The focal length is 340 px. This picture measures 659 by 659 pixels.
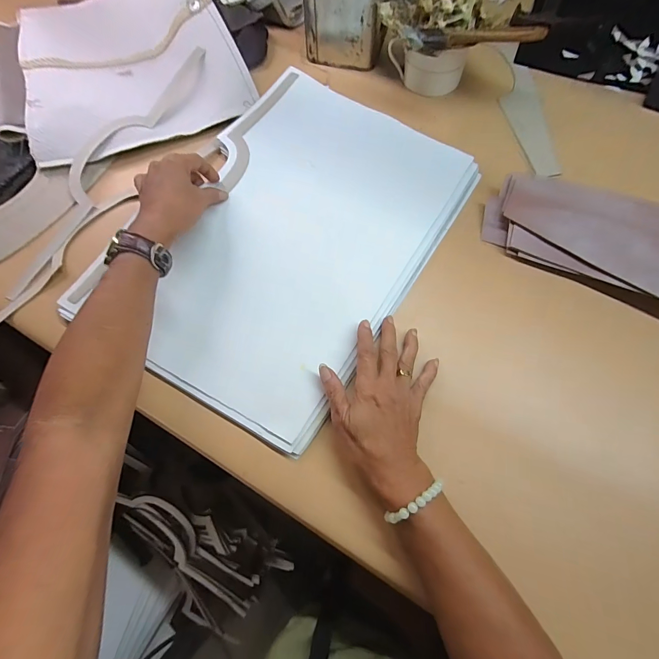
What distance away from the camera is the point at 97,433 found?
23.9 cm

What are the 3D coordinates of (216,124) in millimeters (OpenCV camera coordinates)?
(-155, -282, 471)

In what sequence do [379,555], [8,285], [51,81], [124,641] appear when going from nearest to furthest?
[379,555]
[8,285]
[51,81]
[124,641]

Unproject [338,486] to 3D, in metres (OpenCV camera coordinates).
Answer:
(0.008, 0.145, 0.315)

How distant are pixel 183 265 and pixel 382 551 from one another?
0.35 m

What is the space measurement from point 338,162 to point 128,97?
30.9 cm

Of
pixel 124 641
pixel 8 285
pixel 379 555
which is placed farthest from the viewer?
pixel 124 641

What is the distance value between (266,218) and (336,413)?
253 millimetres

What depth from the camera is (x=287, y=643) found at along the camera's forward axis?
0.37 m

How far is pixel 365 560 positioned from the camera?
0.29m

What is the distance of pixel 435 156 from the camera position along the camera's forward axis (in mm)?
432

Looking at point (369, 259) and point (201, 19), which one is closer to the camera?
point (369, 259)

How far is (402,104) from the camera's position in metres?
0.48

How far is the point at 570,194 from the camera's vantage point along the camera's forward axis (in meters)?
0.39

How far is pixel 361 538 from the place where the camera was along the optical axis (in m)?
0.29

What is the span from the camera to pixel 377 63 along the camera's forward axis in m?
0.51

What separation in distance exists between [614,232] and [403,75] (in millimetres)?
349

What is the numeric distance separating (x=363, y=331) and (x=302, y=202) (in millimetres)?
194

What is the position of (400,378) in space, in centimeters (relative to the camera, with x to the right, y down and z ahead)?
(6.8, 4.7, 32.8)

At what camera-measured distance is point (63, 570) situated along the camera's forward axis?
161 millimetres

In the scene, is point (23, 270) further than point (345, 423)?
Yes

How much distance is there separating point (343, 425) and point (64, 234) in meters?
0.41

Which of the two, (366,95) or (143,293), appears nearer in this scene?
(143,293)
